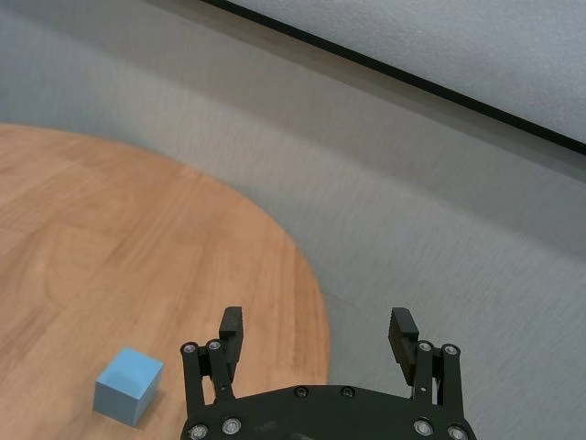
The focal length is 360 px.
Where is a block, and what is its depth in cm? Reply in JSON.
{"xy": [126, 385], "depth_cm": 22.4}
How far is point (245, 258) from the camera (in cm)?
43.3
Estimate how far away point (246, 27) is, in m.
0.490
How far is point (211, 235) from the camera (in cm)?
44.8
